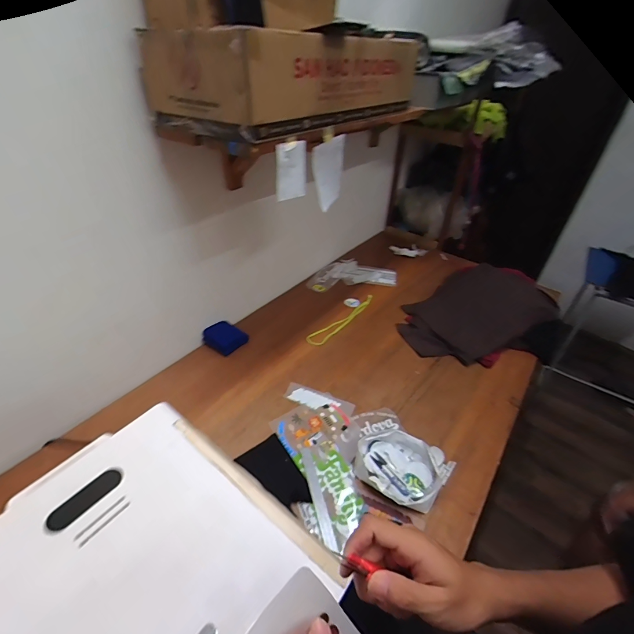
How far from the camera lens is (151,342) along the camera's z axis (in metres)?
1.091

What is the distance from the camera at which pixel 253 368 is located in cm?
104.6

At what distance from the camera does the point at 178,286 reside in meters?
1.109

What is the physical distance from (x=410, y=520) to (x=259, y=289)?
2.939ft

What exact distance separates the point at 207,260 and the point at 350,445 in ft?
2.436

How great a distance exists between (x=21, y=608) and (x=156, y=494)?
0.665 feet

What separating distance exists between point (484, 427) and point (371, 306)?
591mm

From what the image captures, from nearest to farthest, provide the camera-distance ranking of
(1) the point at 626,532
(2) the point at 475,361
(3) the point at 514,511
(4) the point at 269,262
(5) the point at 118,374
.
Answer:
1. (1) the point at 626,532
2. (5) the point at 118,374
3. (2) the point at 475,361
4. (4) the point at 269,262
5. (3) the point at 514,511

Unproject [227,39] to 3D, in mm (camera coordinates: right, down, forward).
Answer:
(-133, -413, 510)

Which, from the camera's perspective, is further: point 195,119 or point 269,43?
point 195,119

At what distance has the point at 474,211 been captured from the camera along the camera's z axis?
2046mm

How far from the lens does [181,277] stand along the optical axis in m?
1.111

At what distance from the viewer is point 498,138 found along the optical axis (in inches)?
66.91

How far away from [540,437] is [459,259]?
1.027m

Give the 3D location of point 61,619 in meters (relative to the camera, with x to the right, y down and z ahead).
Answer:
(-0.358, 0.423, 0.481)

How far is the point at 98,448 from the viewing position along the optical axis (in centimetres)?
66.2

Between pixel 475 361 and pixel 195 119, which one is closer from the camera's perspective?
pixel 195 119

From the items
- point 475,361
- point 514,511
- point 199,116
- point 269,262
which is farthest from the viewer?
point 514,511

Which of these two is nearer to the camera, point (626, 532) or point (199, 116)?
point (199, 116)

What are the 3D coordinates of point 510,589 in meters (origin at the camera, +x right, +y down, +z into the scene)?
(0.170, 0.239, 0.301)

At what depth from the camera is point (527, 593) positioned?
0.305 m

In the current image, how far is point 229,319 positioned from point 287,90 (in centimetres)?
78.6

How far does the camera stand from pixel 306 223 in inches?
55.82
